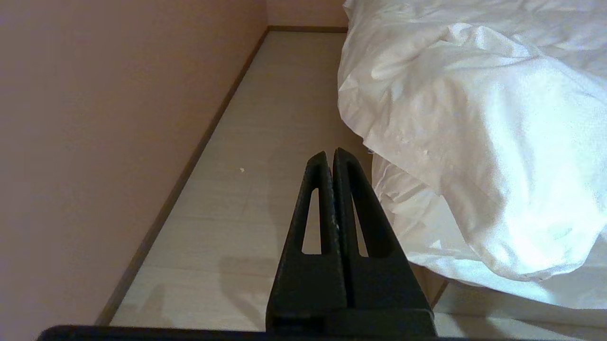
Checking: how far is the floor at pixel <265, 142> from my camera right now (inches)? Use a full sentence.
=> Measured from the camera, the floor at pixel <265, 142> is 53.3 inches away.
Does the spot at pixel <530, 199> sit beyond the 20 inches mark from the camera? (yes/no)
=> no
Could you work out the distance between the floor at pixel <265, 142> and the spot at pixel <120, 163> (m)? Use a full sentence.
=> A string stretched from the floor at pixel <265, 142> to the spot at pixel <120, 163> would measure 0.625 metres.
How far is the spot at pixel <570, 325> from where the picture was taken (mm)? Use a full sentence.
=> The z-distance from the camera to the spot at pixel <570, 325> is 805 millimetres.
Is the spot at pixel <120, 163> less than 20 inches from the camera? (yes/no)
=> no
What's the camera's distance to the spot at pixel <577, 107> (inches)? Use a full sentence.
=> From where the picture was taken, the spot at pixel <577, 107> is about 12.8 inches away.
